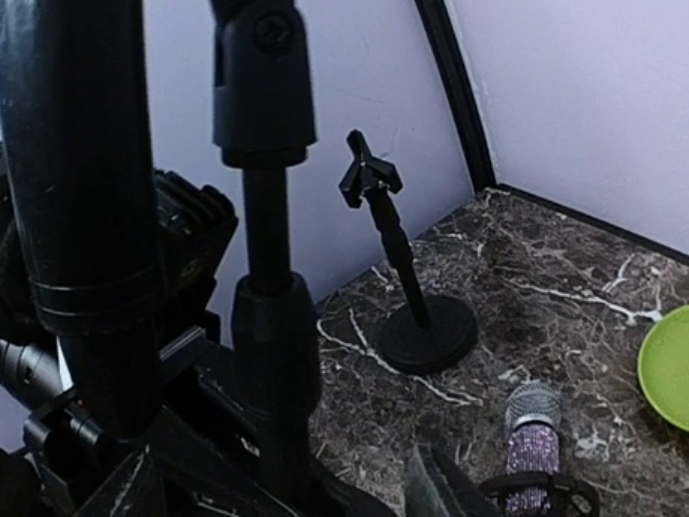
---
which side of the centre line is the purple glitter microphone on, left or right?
right
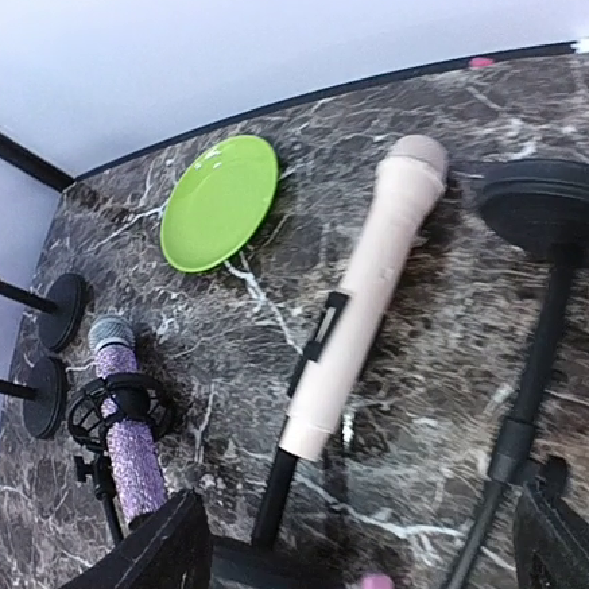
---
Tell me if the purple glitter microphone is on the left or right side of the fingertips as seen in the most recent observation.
left
